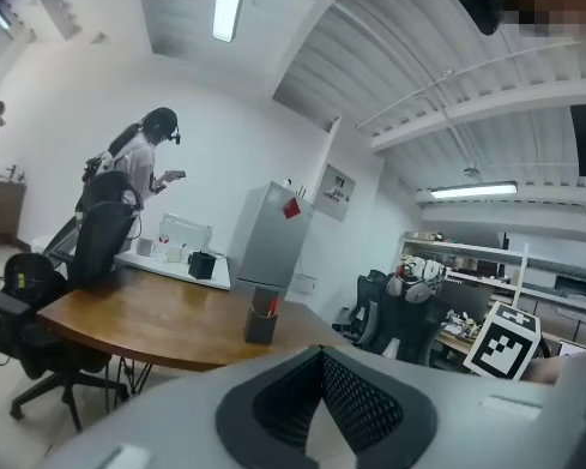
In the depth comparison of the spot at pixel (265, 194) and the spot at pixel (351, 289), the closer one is the spot at pixel (265, 194).
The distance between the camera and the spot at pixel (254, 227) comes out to 4.8 ft.
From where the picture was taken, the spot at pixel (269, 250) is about 5.1 ft away.
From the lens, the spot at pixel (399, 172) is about 9.5 ft away.
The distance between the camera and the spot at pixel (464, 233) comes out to 9.3 ft.
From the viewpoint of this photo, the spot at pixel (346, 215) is 7.7 ft away.
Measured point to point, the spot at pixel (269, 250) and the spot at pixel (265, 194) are 1.5 ft apart.
